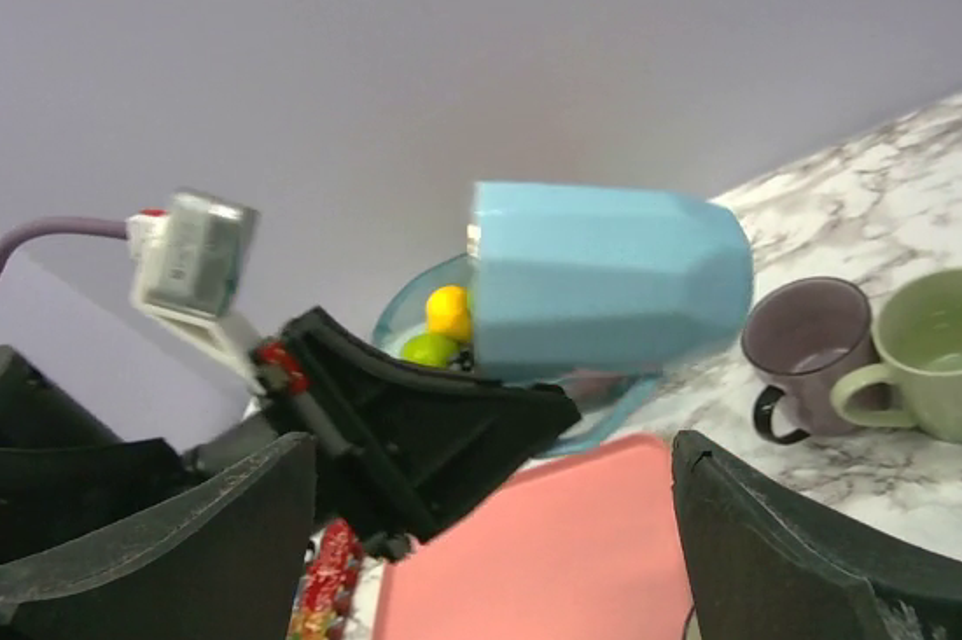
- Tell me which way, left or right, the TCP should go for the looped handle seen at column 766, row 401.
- The answer is right.
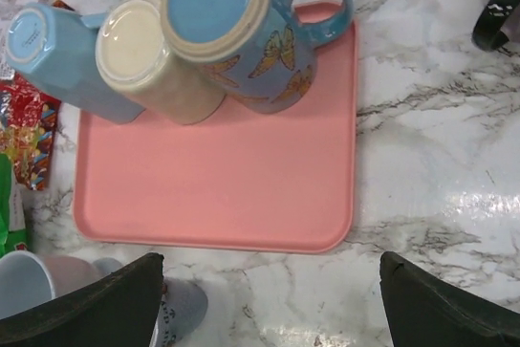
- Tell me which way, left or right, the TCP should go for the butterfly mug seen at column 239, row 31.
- The answer is left.
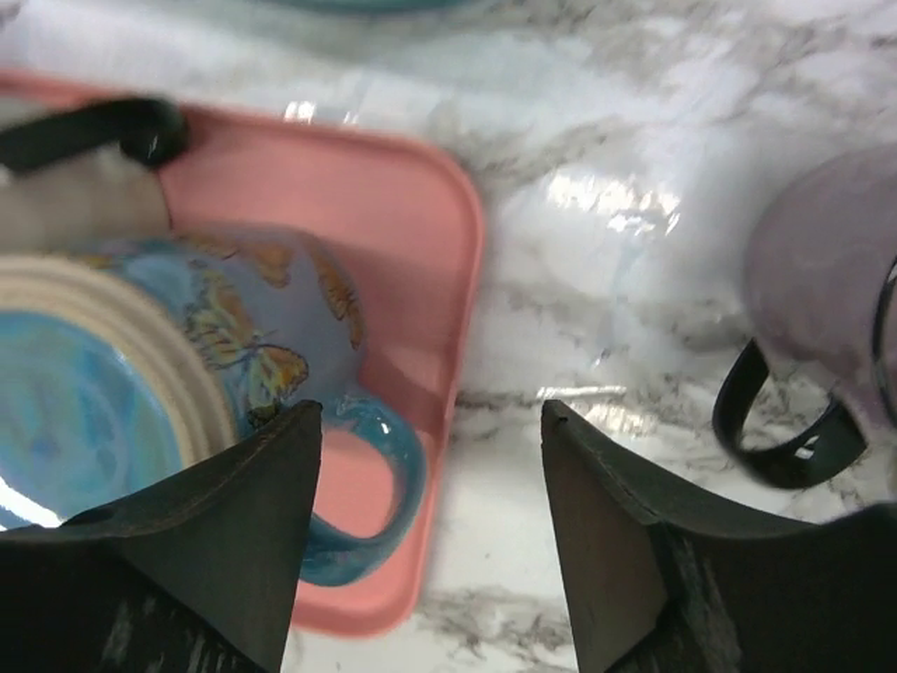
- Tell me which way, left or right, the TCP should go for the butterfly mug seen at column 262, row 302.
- The answer is left.
